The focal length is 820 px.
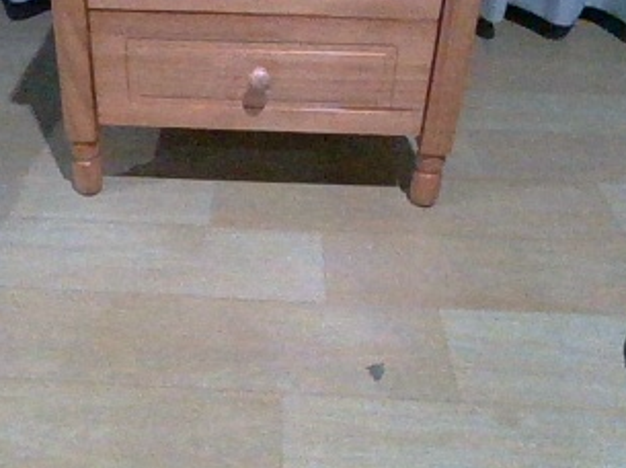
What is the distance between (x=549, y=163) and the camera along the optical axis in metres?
1.12

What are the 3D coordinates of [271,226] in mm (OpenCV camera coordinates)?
(-50, -9, 972)

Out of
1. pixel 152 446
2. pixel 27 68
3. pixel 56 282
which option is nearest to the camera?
pixel 152 446

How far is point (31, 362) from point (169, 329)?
135 millimetres

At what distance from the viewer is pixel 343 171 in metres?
1.08

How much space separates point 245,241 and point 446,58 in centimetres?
30.2

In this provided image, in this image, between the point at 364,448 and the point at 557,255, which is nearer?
the point at 364,448

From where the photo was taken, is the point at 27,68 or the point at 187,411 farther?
the point at 27,68

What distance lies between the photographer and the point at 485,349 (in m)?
0.82

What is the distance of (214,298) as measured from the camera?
2.811 ft

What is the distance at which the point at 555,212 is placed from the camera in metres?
1.03

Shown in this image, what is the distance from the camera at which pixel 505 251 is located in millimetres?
957

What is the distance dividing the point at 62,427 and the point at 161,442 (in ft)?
0.28

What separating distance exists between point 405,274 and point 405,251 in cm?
3.9

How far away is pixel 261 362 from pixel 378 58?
0.33 metres

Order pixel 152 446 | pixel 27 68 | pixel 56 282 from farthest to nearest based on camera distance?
pixel 27 68 > pixel 56 282 > pixel 152 446

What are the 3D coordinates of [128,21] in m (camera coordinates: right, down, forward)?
(-0.186, -0.214, 0.799)

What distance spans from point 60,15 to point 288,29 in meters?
0.23

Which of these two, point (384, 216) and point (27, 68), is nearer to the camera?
point (384, 216)

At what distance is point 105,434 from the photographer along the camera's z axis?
0.70 meters

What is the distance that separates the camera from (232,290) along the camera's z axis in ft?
2.86

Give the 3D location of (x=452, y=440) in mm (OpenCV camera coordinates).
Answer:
(116, 174, 732)

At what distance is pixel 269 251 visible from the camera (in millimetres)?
931
